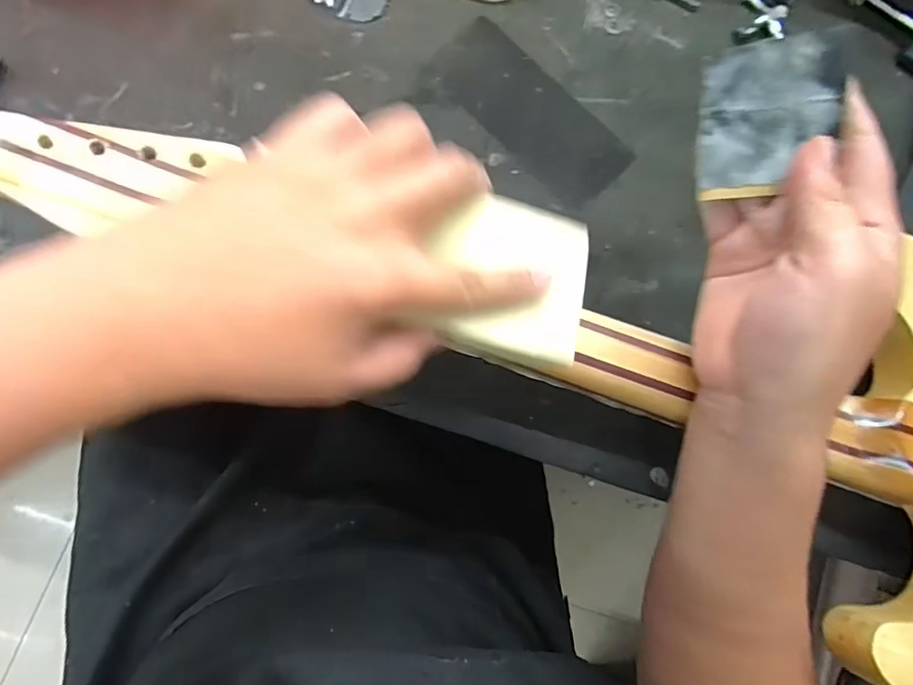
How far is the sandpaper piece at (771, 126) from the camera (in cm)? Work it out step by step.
Opposite edges: (771, 38), (771, 196)
Actual span ≈ 8.0 cm
Apparent span = 196 − 38 = 158 px
Focal length ≈ 520 px
Depth = focal length × actual span / apparent span = 520 × 8.0 / 158 = 26.3 cm
